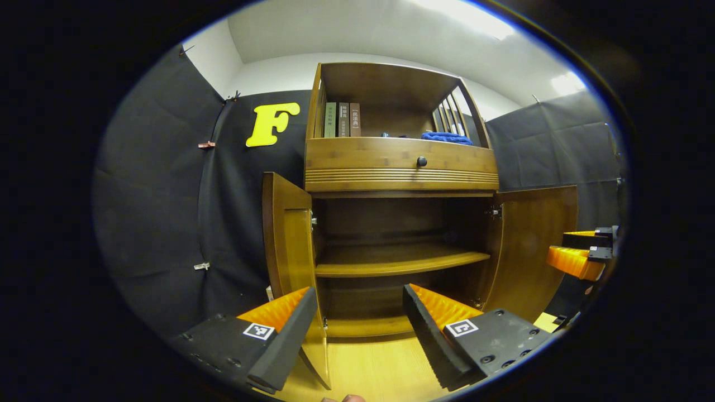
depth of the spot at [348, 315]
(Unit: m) 0.21 metres.
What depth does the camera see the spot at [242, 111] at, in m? 0.27 metres.
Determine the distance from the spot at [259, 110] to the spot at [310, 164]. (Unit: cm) 27 centimetres.
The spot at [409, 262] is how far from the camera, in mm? 185 millimetres.
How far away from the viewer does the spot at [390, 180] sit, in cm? 15 centimetres.
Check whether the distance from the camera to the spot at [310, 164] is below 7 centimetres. No.
